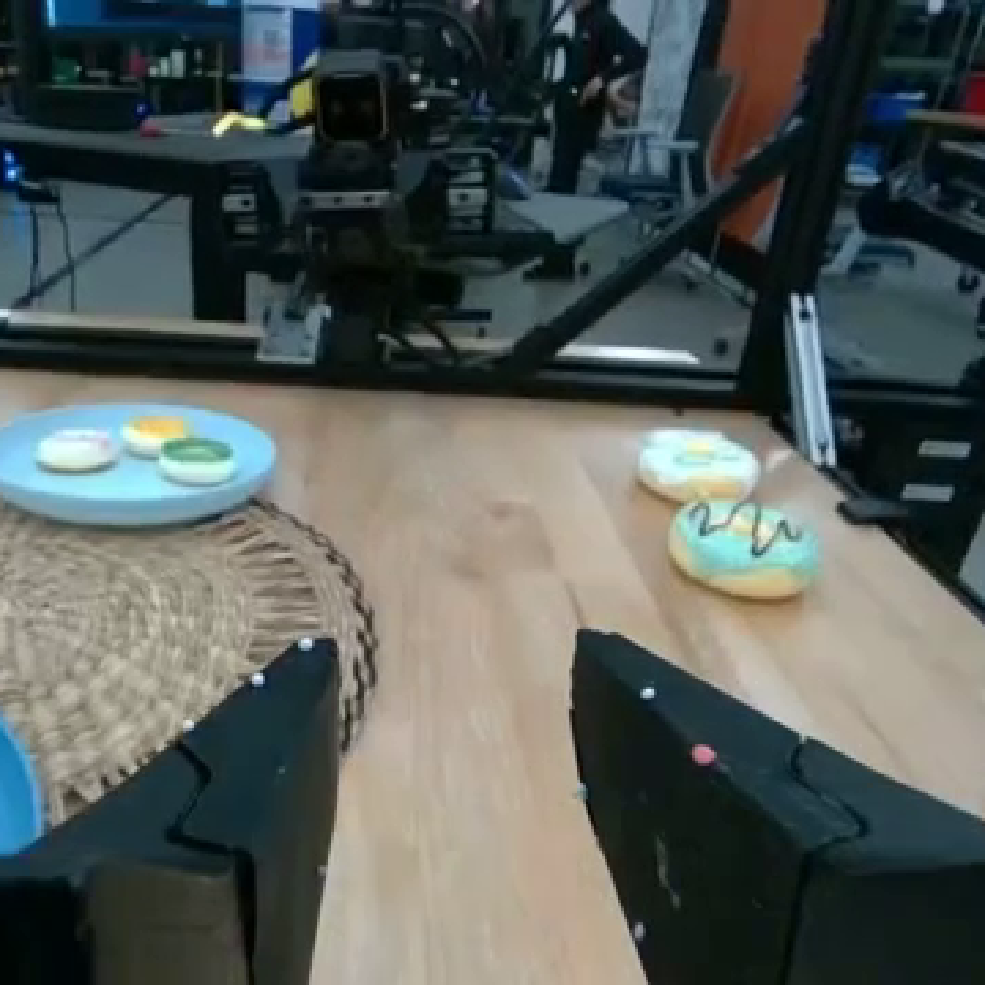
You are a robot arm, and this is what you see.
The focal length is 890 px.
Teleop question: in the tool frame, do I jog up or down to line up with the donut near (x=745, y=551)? Down
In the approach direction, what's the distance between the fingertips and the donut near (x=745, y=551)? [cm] Approx. 35.5 centimeters
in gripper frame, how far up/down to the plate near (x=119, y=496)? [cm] Down 11.1 centimeters
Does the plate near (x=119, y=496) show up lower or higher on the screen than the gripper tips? Higher
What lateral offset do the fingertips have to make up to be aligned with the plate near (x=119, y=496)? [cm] Left 15.0 centimeters
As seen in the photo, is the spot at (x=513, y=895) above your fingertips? No
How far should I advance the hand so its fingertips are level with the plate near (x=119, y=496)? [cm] Approx. 37.1 centimeters
